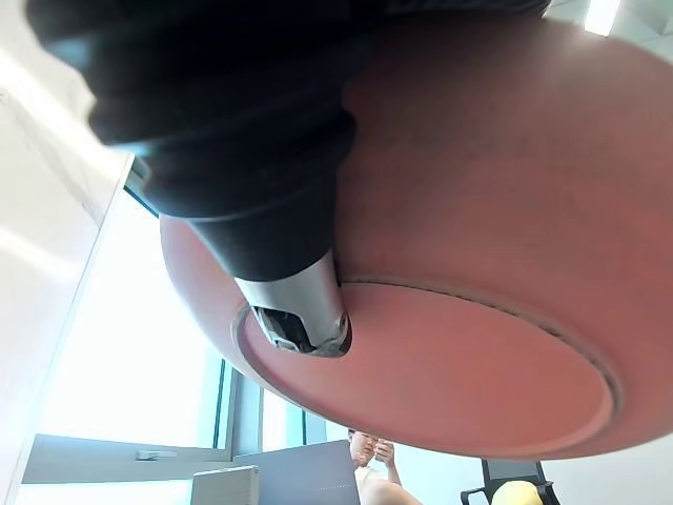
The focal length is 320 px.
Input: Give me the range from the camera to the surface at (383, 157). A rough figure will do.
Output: Close to 0.07 m.
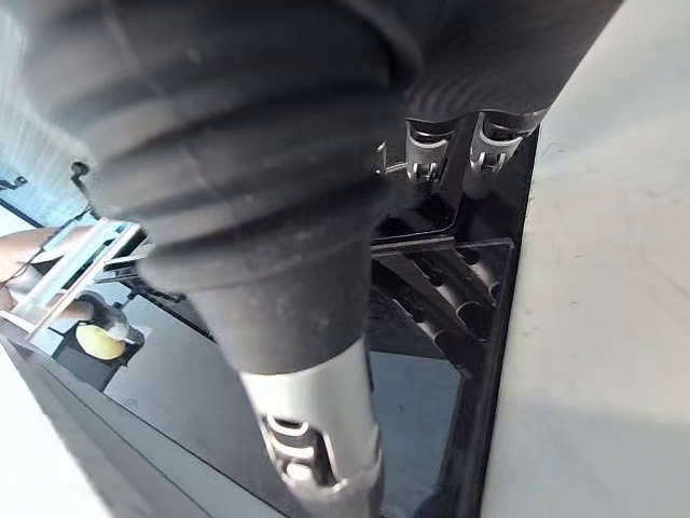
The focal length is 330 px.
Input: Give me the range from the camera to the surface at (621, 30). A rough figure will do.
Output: Close to 0.13 m.
